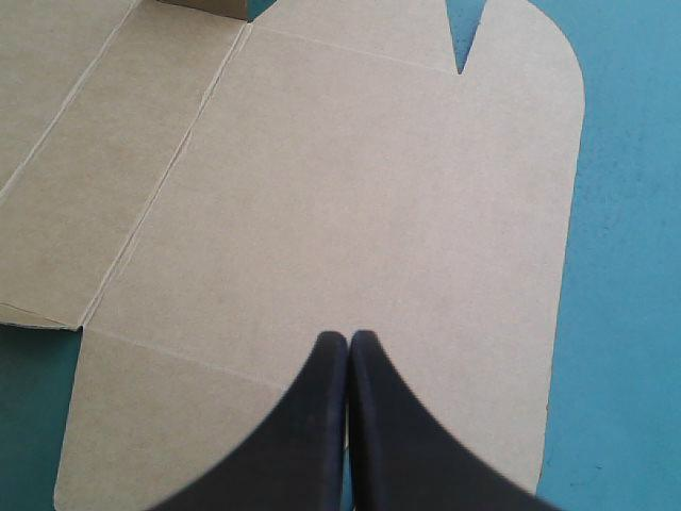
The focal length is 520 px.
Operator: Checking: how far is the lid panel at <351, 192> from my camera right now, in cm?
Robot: approximately 37.5 cm
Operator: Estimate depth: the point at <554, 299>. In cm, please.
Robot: approximately 34.8 cm
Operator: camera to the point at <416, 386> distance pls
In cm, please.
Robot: approximately 31.6 cm
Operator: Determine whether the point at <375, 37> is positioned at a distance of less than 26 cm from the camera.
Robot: no
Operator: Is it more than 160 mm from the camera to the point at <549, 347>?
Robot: yes
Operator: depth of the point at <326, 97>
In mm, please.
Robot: approximately 413 mm
